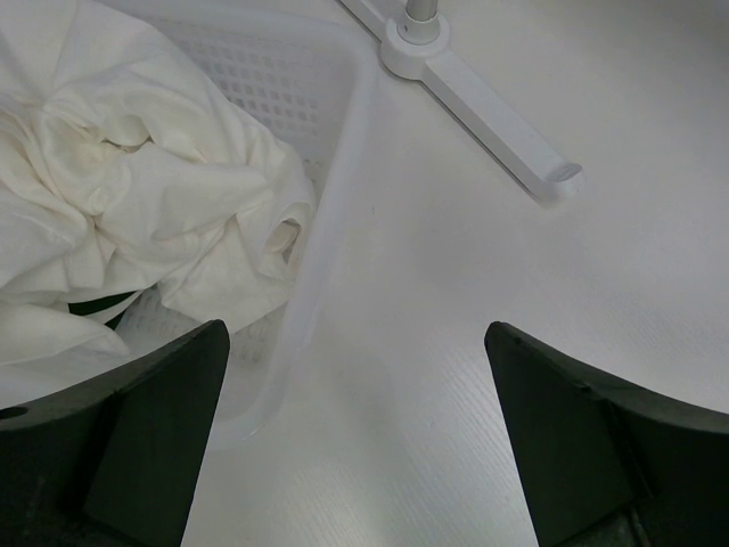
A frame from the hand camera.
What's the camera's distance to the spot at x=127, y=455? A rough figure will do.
9 cm.
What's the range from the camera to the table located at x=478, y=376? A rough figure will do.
32 cm.
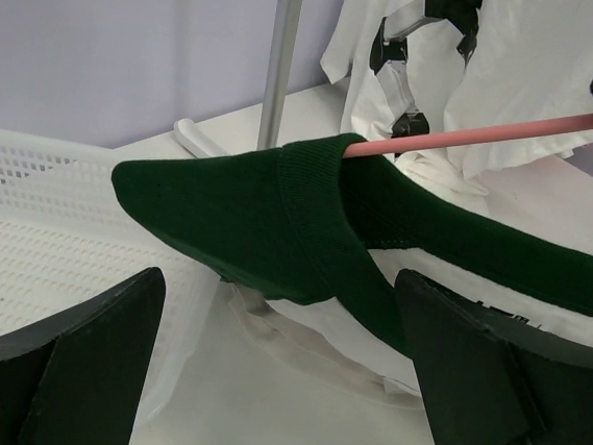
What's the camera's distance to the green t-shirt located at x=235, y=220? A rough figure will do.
18 cm.
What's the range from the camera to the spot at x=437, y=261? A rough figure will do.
15 cm.
